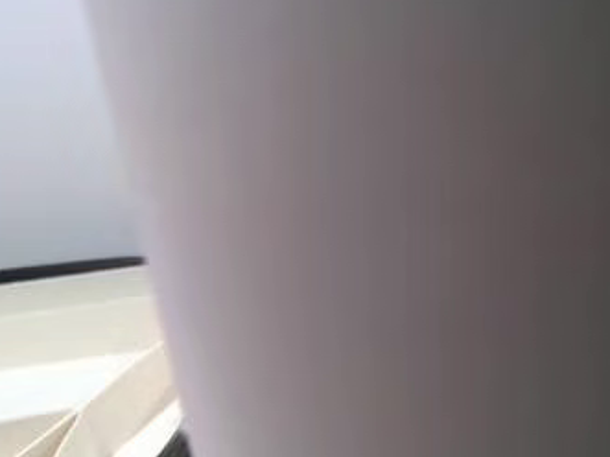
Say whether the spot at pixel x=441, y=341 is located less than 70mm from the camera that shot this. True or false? true
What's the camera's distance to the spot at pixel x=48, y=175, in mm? 500
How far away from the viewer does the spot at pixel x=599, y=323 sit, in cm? 4.2
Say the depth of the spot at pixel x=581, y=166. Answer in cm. 3.9
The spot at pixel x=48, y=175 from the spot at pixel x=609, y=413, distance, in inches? 19.4
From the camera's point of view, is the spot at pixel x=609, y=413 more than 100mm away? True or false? false
